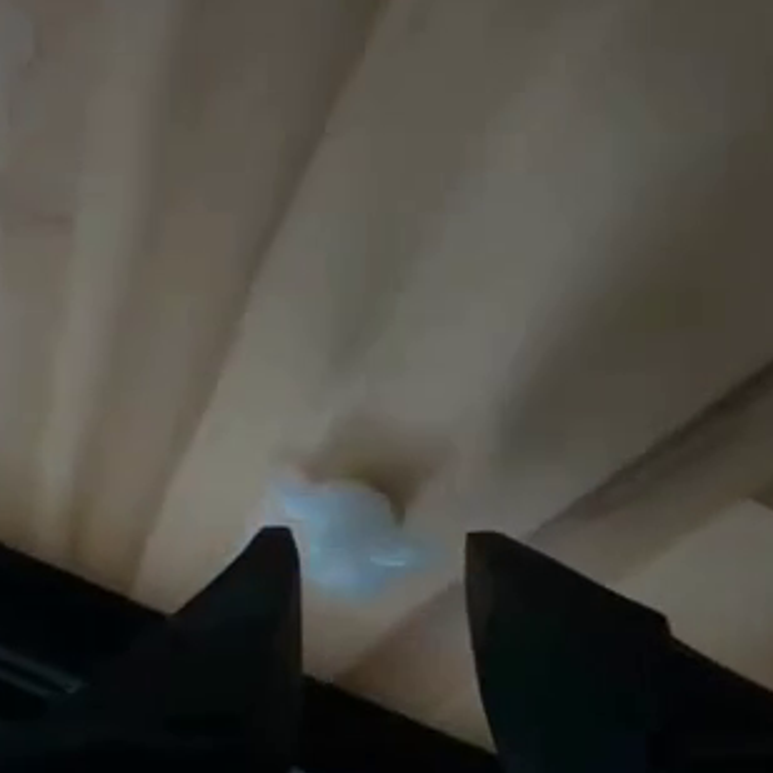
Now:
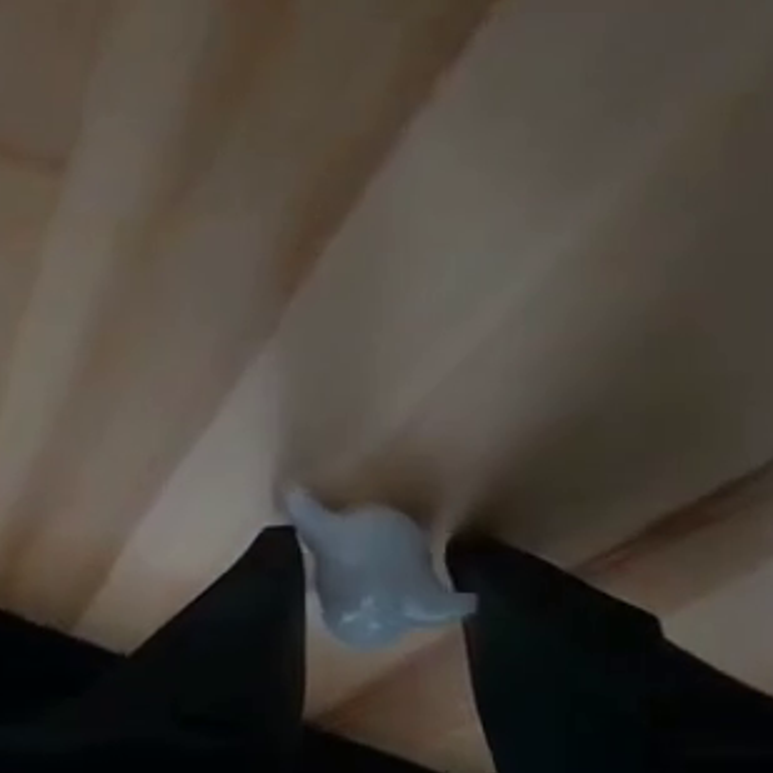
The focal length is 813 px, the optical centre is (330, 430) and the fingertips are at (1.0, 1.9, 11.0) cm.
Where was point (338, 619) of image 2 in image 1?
[332, 575]
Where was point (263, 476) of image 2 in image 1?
[259, 456]
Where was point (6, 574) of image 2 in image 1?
[72, 543]
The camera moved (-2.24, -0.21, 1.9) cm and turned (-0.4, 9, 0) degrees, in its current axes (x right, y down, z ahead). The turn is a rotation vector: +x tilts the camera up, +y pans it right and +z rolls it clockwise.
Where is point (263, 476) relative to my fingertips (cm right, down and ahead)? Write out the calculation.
Same point in image 1: (259, 456)
Lens distortion: small
Corrected for the turn = (259, 456) rotated by (0.4, -9, 0) degrees = (127, 451)
Disparity in x = 127 - 263 = -136 px
Pixels from centre = 127 - 330 = -203 px
Depth = (focal length · move right - pixels from centre · move ahead) / disparity = (813 · (-2.24) - (-203) · 1.9) / (-136) = (-1821.12 - (-385.7)) / (-136) = -1435.42 / (-136) = 10.6 cm
Right of the camera = (x - centre x) · depth / focal length = (263 - 330) · 10.6 / 813 = -0.9 cm
Down from the camera = (y - centre y) · depth / focal length = (476 - 430) · 10.6 / 813 = 0.6 cm
Offset = (right, down, depth) - fingertips = (-0.9, 0.6, 10.6) - (1.0, 1.9, 11.0) = (-1.9, -1.3, -0.4) cm
Would closing now pinch that exact spot? maybe
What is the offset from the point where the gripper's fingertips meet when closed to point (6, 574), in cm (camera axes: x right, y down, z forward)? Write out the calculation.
Same point in image 1: (72, 543)
Lens distortion: small
Corrected for the turn = (72, 543) rotated by (0.4, -9, 0) degrees = (-77, 544)
Disparity in x = -77 - 6 = -83 px
Pixels from centre = -77 - 330 = -407 px
Depth = (focal length · move right - pixels from centre · move ahead) / disparity = (813 · (-2.24) - (-407) · 1.9) / (-83) = (-1821.12 - (-773.3)) / (-83) = -1047.82 / (-83) = 12.6 cm
Right of the camera = (x - centre x) · depth / focal length = (6 - 330) · 12.6 / 813 = -5.0 cm
Down from the camera = (y - centre y) · depth / focal length = (574 - 430) · 12.6 / 813 = 2.2 cm
Offset = (right, down, depth) - fingertips = (-5.0, 2.2, 12.6) - (1.0, 1.9, 11.0) = (-6.0, 0.3, 1.6) cm
Would closing now pinch that exact spot? no
